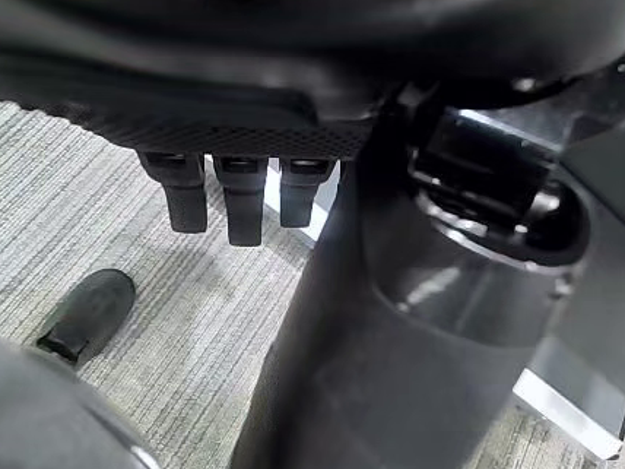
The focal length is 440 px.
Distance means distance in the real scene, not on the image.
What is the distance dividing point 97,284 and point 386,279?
0.559 metres

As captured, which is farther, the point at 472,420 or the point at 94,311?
the point at 94,311

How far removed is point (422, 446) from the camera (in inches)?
2.78

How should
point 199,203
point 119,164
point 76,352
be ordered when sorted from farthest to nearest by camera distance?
point 119,164
point 76,352
point 199,203

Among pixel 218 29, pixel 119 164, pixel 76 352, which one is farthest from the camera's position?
pixel 119 164

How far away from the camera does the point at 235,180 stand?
0.138 meters

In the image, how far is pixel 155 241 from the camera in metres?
0.598

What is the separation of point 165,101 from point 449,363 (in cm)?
5.4

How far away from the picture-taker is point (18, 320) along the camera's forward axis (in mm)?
531

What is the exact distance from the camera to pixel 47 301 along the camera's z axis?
21.43 inches

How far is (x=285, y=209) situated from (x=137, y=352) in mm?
485

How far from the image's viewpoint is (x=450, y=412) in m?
0.066

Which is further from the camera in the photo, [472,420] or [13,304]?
[13,304]

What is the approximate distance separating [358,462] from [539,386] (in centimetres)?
63.4

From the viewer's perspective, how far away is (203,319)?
600 millimetres

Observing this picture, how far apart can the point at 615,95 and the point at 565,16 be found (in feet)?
0.066

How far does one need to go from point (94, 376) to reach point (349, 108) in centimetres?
59.0

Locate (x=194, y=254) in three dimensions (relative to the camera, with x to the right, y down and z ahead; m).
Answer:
(-0.166, 0.029, 0.612)

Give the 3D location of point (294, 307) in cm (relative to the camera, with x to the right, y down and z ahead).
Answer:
(-0.4, 1.4, 8.2)

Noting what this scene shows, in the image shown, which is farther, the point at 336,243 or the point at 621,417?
the point at 621,417

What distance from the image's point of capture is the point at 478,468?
0.709m

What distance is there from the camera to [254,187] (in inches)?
5.81

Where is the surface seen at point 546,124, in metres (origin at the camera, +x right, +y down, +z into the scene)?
(0.030, -0.014, 0.058)
